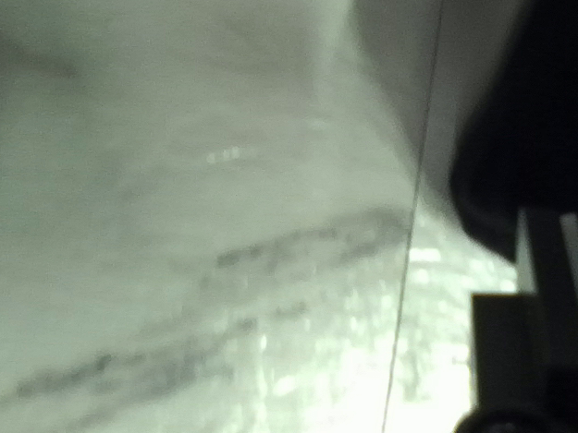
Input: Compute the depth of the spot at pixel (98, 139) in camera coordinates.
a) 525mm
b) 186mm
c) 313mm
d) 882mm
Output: b
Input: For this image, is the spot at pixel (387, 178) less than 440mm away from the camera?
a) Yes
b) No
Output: a
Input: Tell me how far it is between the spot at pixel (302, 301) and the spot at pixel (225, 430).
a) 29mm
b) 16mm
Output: a
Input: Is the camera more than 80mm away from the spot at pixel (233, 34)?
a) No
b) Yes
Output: b
